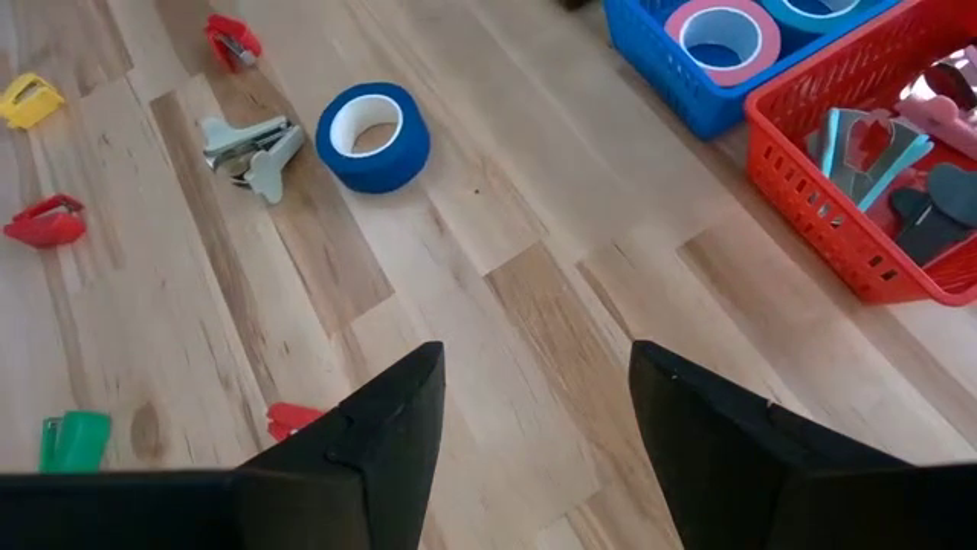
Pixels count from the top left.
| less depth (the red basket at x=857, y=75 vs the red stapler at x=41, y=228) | The red basket. |
